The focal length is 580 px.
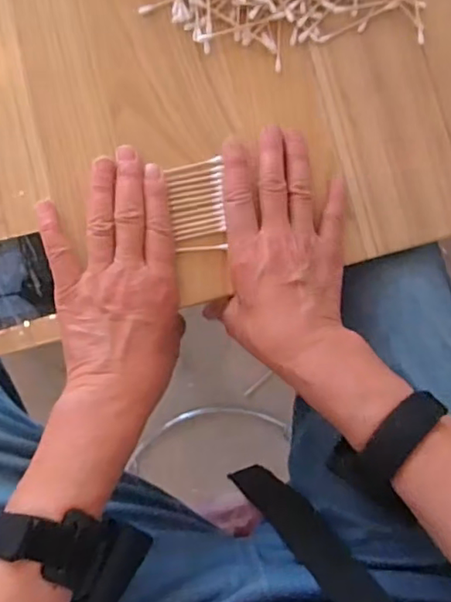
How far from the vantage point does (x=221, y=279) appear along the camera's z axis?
16.79 inches

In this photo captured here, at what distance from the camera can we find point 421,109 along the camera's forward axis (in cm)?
45.1

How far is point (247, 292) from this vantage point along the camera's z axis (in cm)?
39.2

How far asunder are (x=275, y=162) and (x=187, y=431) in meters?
0.613

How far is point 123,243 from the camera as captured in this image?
40.0 centimetres

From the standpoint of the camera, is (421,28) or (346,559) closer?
(346,559)

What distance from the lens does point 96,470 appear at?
1.117ft

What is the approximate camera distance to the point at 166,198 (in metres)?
0.417

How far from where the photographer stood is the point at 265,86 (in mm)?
440

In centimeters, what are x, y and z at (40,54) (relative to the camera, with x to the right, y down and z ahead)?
(-13.7, -18.3, 42.8)

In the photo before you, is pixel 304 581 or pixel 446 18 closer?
pixel 304 581

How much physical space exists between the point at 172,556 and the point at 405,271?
27.0 cm

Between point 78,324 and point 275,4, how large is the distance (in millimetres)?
282

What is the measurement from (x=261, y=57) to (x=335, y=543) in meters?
0.360

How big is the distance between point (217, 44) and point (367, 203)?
16.8cm

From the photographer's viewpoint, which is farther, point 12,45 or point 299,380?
point 12,45

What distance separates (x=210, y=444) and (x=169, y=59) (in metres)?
0.650

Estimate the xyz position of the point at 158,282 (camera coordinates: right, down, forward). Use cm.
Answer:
(-4.5, -1.4, 39.4)

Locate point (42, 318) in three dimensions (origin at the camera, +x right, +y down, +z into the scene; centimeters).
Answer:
(-12.8, 1.1, 41.4)

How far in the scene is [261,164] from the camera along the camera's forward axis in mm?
416

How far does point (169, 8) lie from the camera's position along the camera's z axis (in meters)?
0.435
